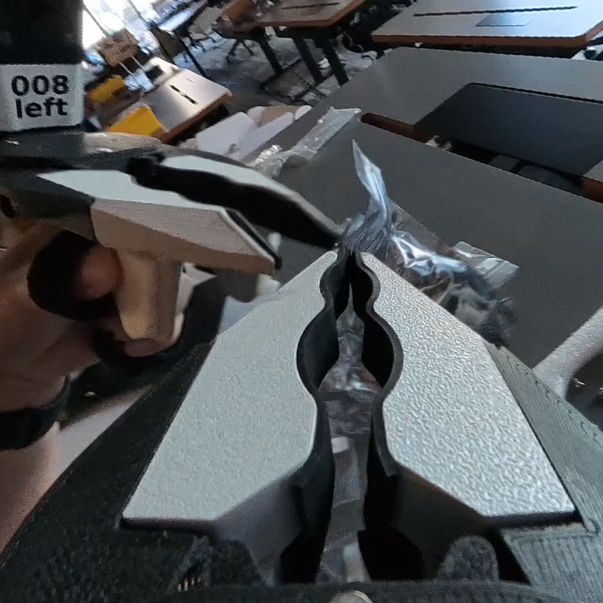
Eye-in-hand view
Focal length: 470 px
Prompt: Estimate the depth separation of the point at <201, 322> relative to the point at <17, 469>. A rough figure will do. Write numbers in words.
Response: Twenty-one centimetres.

Prompt: How far is the point at <304, 118> from me, looking through this camera? A rough figure will do. Write numbers in words.
Response: Seventy-seven centimetres.

Prompt: the depth at the point at <27, 125>? A rough figure will do. Write numbers in words.
Response: Twenty-three centimetres.

Prompt: Report the depth value at the point at <464, 111>. A rough figure will do. Write numbers in words.
Response: Fifty-three centimetres.

Prompt: Please tell me the depth of the point at <267, 424> as seen from the camera. A rough figure will do. Write numbers in words.
Response: Eight centimetres.

Prompt: Give me the depth of the point at <24, 180>. A rough figure will do. Write numbers in words.
Response: Eighteen centimetres.

